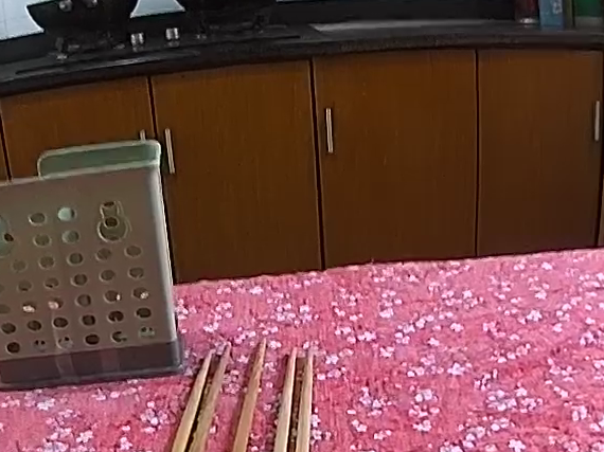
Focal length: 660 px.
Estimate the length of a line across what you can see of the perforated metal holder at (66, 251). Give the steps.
True size: about 15.8 cm
Edge pixels: (50, 153), (75, 383)
Size in the image = sqrt((75 - 50)^2 + (383 - 153)^2) = 231 px
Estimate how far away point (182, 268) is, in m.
1.689
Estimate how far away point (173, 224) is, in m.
1.639
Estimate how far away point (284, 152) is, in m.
1.566
